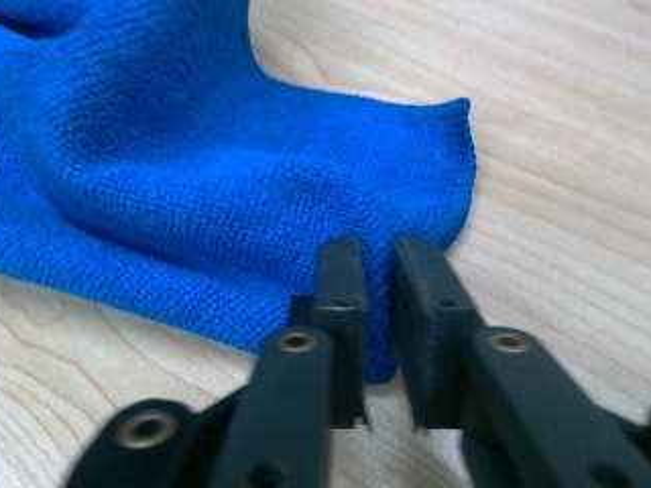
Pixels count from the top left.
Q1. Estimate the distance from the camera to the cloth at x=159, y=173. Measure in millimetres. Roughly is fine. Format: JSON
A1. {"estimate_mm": 103}

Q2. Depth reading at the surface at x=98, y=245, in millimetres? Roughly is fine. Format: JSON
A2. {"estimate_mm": 102}

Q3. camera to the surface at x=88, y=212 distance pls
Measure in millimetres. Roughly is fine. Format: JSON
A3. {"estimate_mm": 101}

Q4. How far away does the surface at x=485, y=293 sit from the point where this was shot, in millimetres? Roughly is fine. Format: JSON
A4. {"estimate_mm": 117}

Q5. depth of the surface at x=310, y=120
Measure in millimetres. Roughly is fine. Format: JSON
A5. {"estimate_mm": 142}

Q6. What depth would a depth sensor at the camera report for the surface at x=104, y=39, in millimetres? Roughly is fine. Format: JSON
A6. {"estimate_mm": 101}

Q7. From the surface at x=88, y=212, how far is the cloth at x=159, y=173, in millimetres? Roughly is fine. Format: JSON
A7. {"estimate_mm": 18}

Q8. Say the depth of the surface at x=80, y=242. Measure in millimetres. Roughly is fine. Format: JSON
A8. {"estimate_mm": 101}

